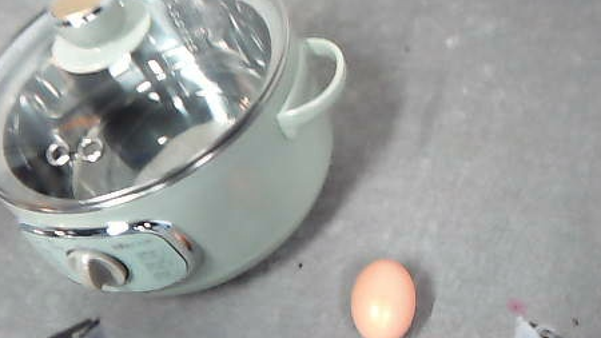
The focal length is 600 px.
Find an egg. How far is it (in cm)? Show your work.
Pixel: (383, 290)
Endpoints: (351, 301), (414, 301)
Size in the image = 414 - 351 = 63 px
Real size: about 4.1 cm
Distance from the camera = focal length * real size / size in the image = 600 * 4.1 / 63 = 39.0 cm
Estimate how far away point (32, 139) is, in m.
0.446
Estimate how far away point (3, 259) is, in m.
0.530
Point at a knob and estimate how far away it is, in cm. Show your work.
Pixel: (98, 270)
Endpoints: (67, 261), (127, 278)
Size in the image = sqrt((127 - 67)^2 + (278 - 261)^2) = 62 px
Real size: about 4.0 cm
Distance from the camera = focal length * real size / size in the image = 600 * 4.0 / 62 = 38.7 cm
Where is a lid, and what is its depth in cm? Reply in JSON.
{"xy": [146, 66], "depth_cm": 48.1}
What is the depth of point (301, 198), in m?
0.433
